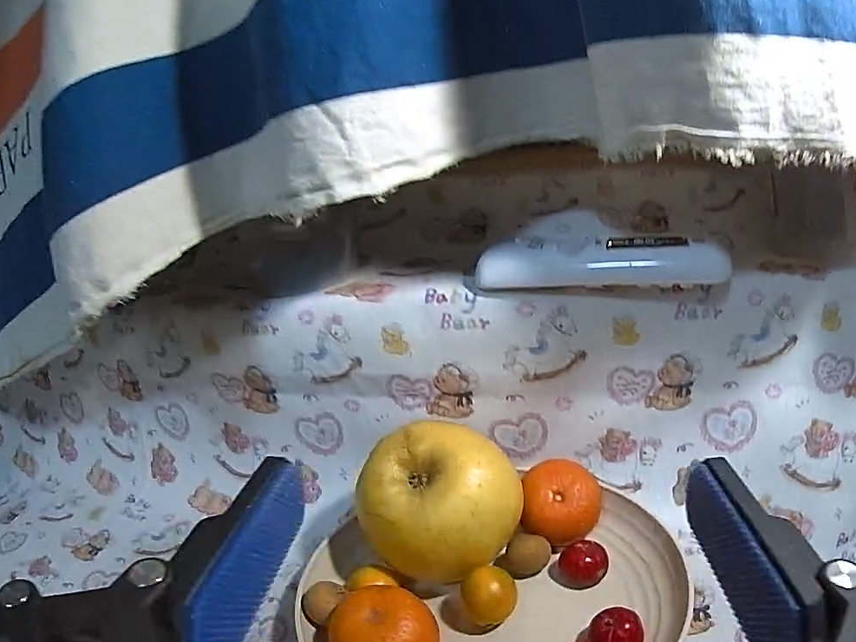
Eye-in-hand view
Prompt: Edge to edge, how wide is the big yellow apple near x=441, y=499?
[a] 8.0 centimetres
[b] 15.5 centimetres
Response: a

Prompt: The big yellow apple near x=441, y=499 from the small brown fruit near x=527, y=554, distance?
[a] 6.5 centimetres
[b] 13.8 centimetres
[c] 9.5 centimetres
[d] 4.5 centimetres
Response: a

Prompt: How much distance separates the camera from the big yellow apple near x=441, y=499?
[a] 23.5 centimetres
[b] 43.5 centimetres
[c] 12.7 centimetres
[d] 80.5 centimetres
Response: a

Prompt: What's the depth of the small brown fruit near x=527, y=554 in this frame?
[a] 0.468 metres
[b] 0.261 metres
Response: b

